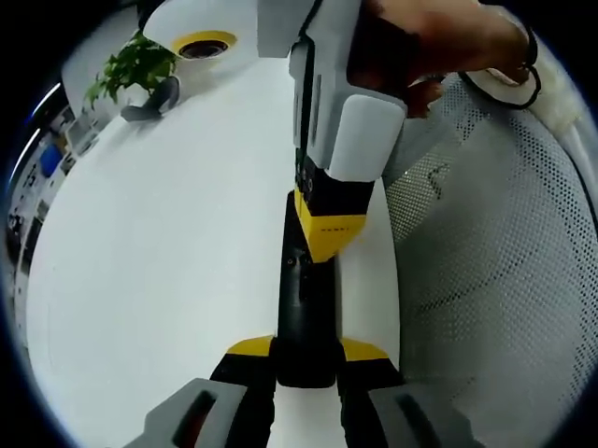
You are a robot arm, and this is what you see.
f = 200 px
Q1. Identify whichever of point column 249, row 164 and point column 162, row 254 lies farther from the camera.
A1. Probably point column 249, row 164.

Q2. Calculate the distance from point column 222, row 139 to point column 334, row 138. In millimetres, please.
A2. About 240 millimetres apart.

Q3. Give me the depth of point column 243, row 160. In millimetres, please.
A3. I'd say 205 millimetres.

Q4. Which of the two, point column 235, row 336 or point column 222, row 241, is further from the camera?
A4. It's point column 222, row 241.

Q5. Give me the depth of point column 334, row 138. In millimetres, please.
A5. Looks like 54 millimetres.

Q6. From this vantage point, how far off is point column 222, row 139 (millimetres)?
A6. 228 millimetres from the camera.

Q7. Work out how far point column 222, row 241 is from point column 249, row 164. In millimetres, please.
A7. Estimated: 94 millimetres.

